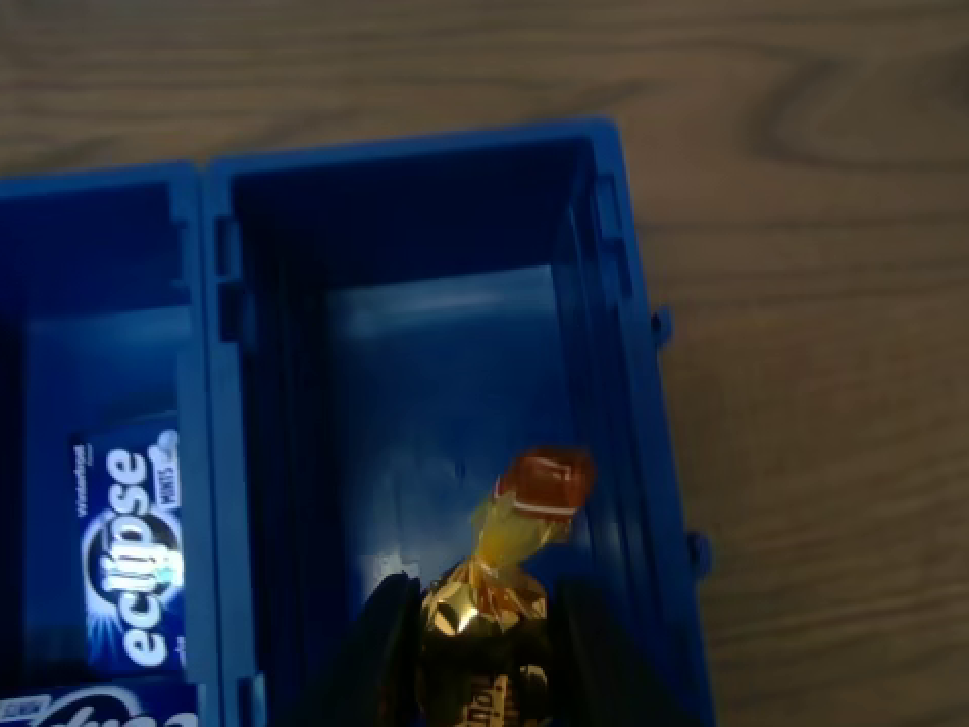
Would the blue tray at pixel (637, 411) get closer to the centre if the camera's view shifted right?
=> Yes.
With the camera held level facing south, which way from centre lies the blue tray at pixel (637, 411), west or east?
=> West.
